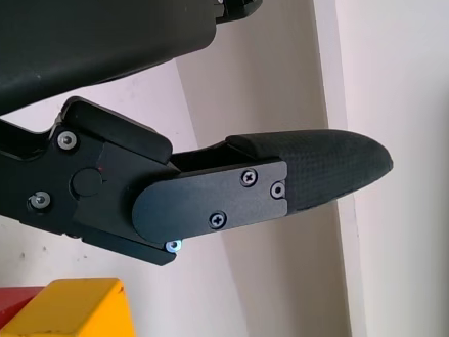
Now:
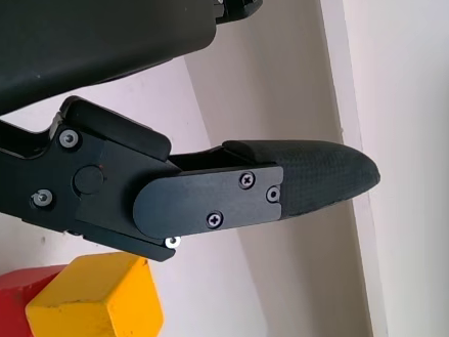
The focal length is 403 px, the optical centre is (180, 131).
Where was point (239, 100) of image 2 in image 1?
[232, 110]
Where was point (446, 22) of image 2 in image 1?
[440, 42]
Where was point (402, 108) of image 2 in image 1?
[393, 125]
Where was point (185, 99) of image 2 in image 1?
[177, 107]
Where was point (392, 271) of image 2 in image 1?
[375, 285]
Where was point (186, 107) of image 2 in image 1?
[178, 114]
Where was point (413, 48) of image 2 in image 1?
[406, 67]
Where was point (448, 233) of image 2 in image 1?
[432, 249]
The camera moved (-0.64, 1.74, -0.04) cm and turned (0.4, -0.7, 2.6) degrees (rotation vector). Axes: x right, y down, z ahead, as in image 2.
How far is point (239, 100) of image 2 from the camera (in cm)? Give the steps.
Same point in image 1: (232, 110)
Lens distortion: small
With the camera's turn undone = (232, 110) rotated by (-0.4, 0.7, -2.6) degrees = (236, 110)
Disparity in y = 110 − 100 = 10 px
Pixels from centre = 110 − 131 = -21 px
Depth = (focal length × move down − pixels from centre × move ahead) / disparity = (403 × 1.74 − (-21) × (-0.04)) / 10 = (701.22 − 0.84) / 10 = 700.38 / 10 = 70.0 cm
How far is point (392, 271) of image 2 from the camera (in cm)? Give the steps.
Same point in image 1: (375, 285)
Lens distortion: small
With the camera's turn undone = (375, 285) rotated by (-0.4, 0.7, -2.6) degrees = (389, 280)
Disparity in y = 280 − 271 = 9 px, too small to triangulate
Estimated depth ≈ 81.5 cm
